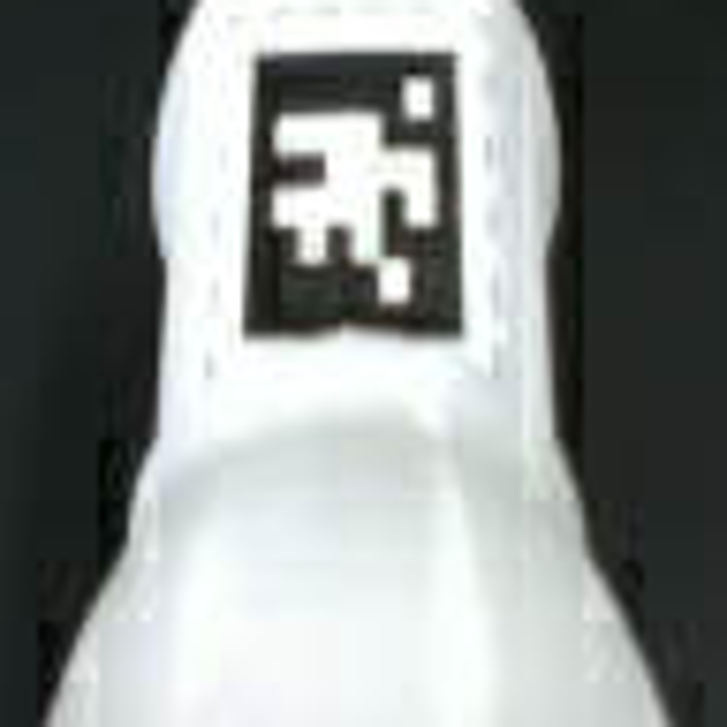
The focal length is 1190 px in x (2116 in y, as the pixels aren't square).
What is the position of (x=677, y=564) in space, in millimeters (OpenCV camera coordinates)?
(39, 14, 150)

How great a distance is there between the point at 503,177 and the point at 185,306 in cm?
3.1

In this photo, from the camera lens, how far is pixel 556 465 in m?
0.11

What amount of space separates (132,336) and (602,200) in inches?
2.49

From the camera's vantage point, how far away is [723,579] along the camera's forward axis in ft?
0.49

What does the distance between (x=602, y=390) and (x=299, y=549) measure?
2.97 inches

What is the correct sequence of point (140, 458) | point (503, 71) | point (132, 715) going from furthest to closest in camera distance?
point (140, 458) → point (503, 71) → point (132, 715)

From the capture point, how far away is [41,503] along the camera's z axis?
0.15 m

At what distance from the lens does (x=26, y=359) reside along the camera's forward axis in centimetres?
15.1

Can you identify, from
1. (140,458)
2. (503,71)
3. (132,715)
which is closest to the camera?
(132,715)

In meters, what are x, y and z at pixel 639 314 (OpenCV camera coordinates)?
(0.036, -0.004, 0.159)

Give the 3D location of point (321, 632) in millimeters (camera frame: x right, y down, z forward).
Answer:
(-3, 11, 86)

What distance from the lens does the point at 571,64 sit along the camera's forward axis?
16.9 cm

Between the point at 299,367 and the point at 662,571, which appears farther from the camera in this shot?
the point at 662,571

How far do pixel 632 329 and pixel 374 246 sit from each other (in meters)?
0.06

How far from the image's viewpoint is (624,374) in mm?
156

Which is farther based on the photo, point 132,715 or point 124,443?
point 124,443

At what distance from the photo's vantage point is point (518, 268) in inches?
4.40

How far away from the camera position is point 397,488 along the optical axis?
0.303 feet

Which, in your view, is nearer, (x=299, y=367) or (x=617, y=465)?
(x=299, y=367)

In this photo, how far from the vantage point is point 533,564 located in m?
0.09

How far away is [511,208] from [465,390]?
0.01 meters
